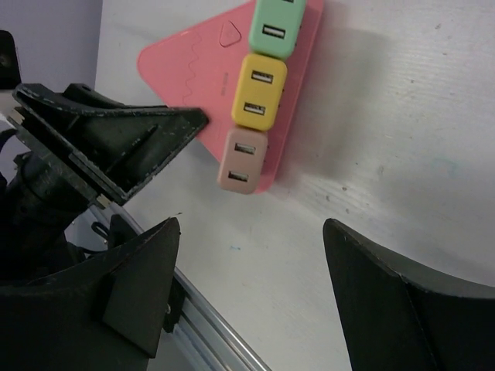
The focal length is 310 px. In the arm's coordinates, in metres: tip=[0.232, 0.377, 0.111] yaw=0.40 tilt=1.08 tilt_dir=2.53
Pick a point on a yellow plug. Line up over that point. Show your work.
Yellow plug: pixel (264, 73)
Where the gripper would land: (346, 212)
Error right in the picture ≈ -0.010 m
Error up in the picture ≈ 0.081 m
Picture right, in the arm's axes = (cos(yaw), sin(yaw)) = (cos(0.40), sin(0.40)) = (0.921, 0.389)
Picture up, in the arm's axes = (-sin(yaw), cos(yaw)) = (-0.389, 0.921)
Move = error right × picture right + error up × picture up = -0.010 × (0.921, 0.389) + 0.081 × (-0.389, 0.921) = (-0.041, 0.071) m
New position = tip + move = (0.232, 0.377) + (-0.041, 0.071) = (0.191, 0.448) m
Length of the move = √((-0.041)² + 0.071²) = 0.082 m
Lined up before moving (within 0.02 m)? 0.082 ≥ 0.02, so no
